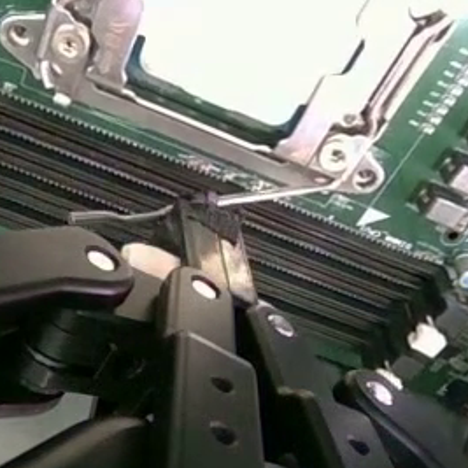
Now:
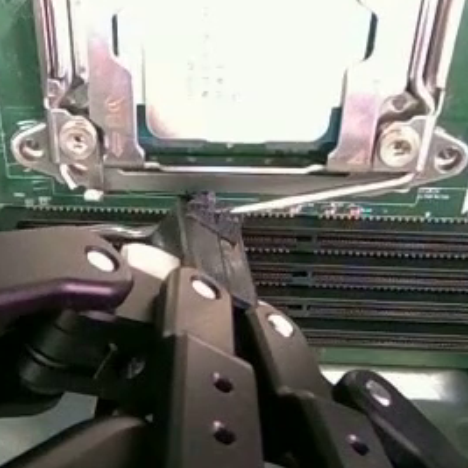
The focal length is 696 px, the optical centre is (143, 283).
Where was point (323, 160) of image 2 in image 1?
[272, 144]
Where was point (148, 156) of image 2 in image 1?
[127, 84]
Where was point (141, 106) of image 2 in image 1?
[141, 36]
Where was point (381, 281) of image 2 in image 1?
[273, 259]
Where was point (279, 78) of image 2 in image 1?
[268, 60]
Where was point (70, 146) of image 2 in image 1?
[61, 47]
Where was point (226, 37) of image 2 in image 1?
[240, 8]
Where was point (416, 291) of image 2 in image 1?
[296, 277]
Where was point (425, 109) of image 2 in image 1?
[367, 132]
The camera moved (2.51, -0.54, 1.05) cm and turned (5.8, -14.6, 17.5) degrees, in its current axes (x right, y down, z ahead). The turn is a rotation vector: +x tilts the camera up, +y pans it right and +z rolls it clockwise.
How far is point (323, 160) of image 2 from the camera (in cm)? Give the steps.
In image 1: (272, 144)
Lens distortion: small
Without the rotation = (272, 144) rotated by (-5.8, 14.6, -17.5) degrees = (420, 146)
Parallax in x = 420 - 323 = 97 px
Pixels from centre = 420 - 143 = 277 px
Depth = (focal length × move right - pixels from centre × move ahead) / parallax = (696 × 2.51 - 277 × 1.05) / 97 = (1746.96 - 290.85) / 97 = 1456.11 / 97 = 15.0 cm
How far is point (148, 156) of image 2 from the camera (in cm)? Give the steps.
In image 1: (127, 84)
Lens distortion: small
Without the rotation = (127, 84) rotated by (-5.8, 14.6, -17.5) degrees = (254, 142)
Parallax in x = 254 - 148 = 106 px
Pixels from centre = 254 - 143 = 111 px
Depth = (focal length × move right - pixels from centre × move ahead) / parallax = (696 × 2.51 - 111 × 1.05) / 106 = (1746.96 - 116.55) / 106 = 1630.41 / 106 = 15.4 cm
